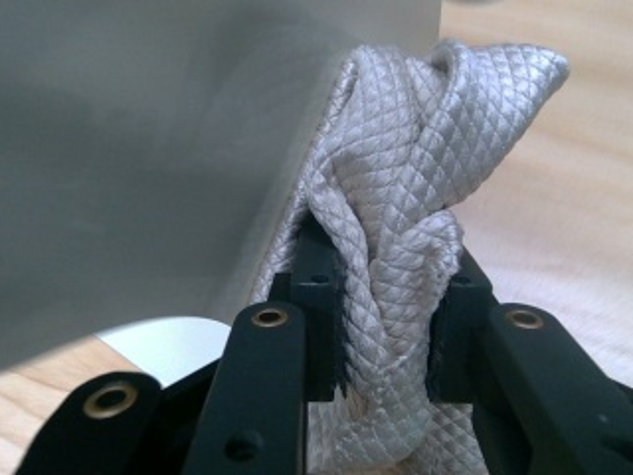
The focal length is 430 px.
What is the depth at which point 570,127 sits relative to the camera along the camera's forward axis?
175 millimetres

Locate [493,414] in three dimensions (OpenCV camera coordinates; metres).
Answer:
(0.029, 0.029, 0.068)

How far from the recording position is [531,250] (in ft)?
0.510

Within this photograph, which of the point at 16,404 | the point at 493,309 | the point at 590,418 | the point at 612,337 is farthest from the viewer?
the point at 16,404

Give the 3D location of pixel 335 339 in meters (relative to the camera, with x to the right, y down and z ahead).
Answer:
(0.004, 0.018, 0.078)

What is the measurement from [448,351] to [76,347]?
0.150 metres

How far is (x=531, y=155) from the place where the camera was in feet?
0.566

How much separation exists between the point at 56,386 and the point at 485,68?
0.178 metres

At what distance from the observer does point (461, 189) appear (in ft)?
0.286

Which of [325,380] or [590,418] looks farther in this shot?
[325,380]

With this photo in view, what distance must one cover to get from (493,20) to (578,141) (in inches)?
3.16

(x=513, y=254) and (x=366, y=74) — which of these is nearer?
(x=366, y=74)

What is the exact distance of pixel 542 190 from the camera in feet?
0.540

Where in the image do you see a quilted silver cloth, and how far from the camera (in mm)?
(414, 149), 82 mm

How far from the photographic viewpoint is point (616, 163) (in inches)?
6.48

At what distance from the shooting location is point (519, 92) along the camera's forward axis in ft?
0.275

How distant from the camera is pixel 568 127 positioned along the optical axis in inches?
6.90

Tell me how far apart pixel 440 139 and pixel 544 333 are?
3.9 cm
